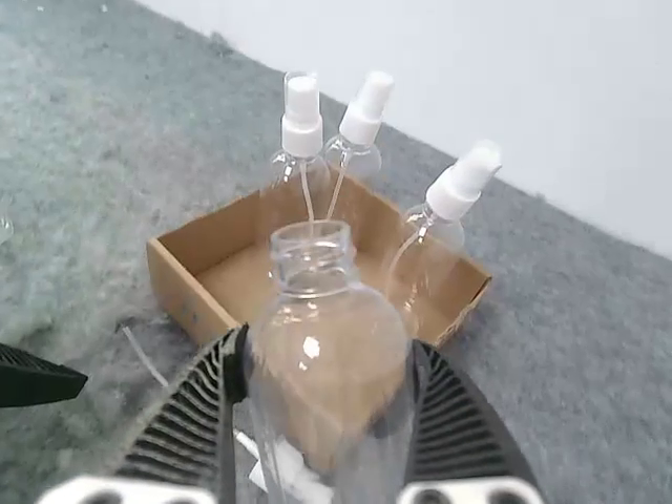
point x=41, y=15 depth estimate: 54.7 centimeters
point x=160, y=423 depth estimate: 9.0 centimeters
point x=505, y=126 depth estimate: 47.2 centimeters
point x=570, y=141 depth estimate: 45.2 centimeters
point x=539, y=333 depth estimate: 35.6 centimeters
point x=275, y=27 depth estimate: 53.5 centimeters
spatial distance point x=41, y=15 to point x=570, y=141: 60.0 centimeters
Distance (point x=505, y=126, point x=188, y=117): 31.3 centimeters
